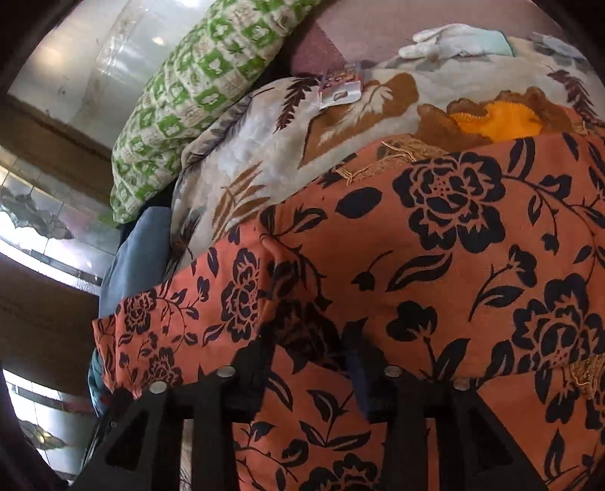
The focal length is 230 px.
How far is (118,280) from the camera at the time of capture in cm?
30.8

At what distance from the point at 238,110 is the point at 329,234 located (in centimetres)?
30.6

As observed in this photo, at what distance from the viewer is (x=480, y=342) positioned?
8.4 cm

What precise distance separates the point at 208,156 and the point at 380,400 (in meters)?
0.419

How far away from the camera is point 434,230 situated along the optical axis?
0.112 metres

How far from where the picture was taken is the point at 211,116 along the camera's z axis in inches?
11.41

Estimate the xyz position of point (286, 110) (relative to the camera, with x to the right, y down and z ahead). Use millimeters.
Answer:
(-29, -222, 277)

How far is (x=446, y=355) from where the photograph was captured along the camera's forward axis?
0.094m

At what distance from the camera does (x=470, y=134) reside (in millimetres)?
113

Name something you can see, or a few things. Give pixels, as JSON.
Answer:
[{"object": "white glove", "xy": [454, 40]}]

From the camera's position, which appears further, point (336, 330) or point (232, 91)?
point (232, 91)

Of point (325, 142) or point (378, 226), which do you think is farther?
point (325, 142)

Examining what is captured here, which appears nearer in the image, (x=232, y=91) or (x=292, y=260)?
(x=292, y=260)

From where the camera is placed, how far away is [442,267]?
0.348 ft

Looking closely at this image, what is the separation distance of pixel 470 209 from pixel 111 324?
1.509ft

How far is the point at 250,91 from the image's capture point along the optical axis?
0.288 m

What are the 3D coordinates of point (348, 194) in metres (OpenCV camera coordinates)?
(0.028, -0.049, 0.151)

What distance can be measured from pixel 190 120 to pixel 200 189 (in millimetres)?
119
